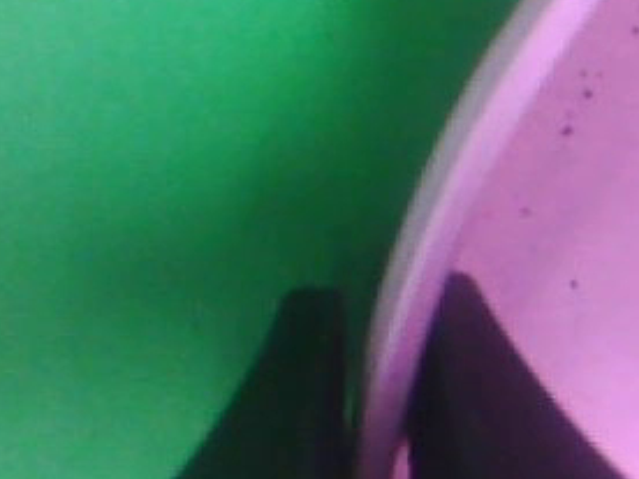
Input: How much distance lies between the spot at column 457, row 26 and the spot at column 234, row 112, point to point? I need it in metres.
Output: 0.022 m or so.
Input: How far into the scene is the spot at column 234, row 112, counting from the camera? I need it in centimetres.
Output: Somewhere near 10.5 cm.
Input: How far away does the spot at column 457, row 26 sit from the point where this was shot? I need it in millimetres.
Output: The camera is 106 mm from the spot at column 457, row 26.
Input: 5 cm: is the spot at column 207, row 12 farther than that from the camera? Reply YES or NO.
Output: YES
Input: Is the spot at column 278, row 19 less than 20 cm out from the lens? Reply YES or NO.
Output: YES
